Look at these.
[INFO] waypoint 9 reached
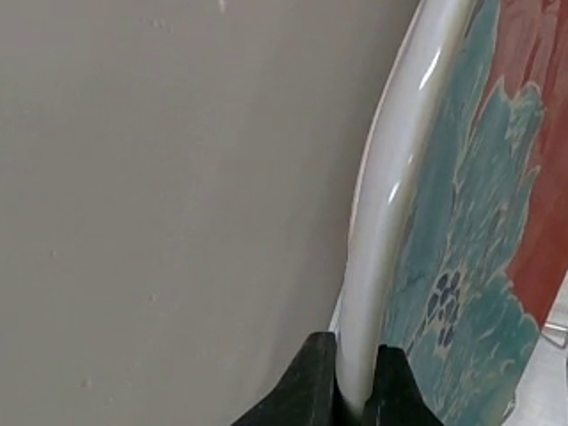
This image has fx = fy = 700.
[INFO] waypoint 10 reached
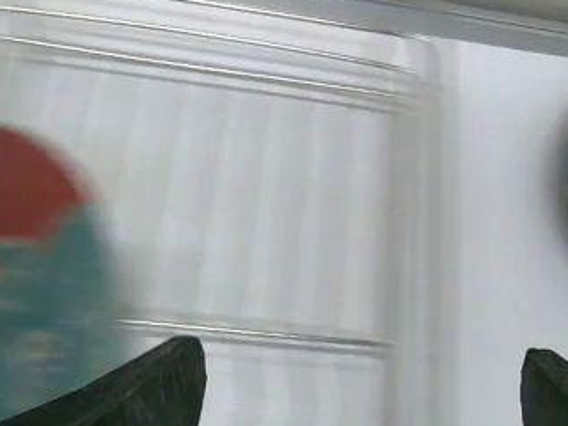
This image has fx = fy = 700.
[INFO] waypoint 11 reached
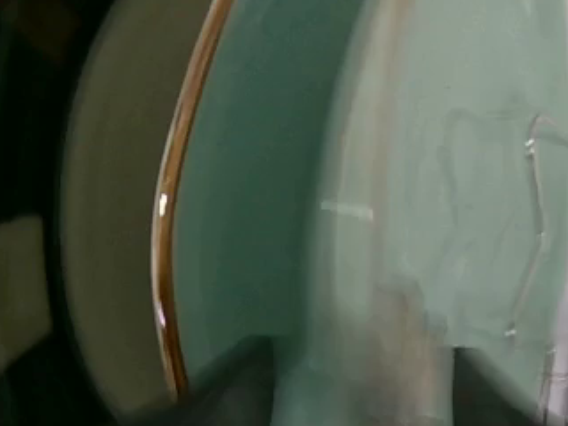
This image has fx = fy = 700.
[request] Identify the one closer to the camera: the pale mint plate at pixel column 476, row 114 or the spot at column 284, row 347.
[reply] I'd say the spot at column 284, row 347.
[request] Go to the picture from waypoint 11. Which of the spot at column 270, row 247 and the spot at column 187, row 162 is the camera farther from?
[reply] The spot at column 270, row 247, by depth.
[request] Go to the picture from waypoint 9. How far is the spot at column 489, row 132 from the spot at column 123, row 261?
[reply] 20.0 cm
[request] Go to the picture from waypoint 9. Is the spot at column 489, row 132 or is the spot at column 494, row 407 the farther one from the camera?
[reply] Probably the spot at column 494, row 407.
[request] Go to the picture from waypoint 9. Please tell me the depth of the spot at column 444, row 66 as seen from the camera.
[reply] It's 9.9 cm away.
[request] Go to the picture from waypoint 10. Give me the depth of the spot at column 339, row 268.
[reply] Close to 47.4 cm.
